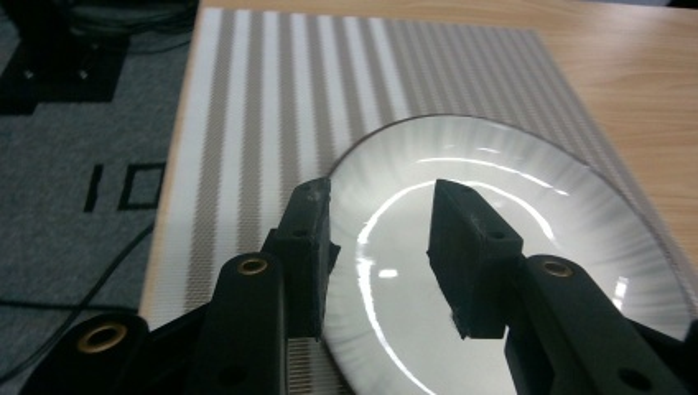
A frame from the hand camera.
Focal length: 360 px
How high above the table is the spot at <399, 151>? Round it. Its height is 2 centimetres.
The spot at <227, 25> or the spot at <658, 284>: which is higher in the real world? It's the spot at <658, 284>.
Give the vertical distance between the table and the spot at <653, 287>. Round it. Its height is 2 centimetres.
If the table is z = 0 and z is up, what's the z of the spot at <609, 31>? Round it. Its height is 0 centimetres.
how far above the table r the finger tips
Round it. I'd estimate 8 centimetres.
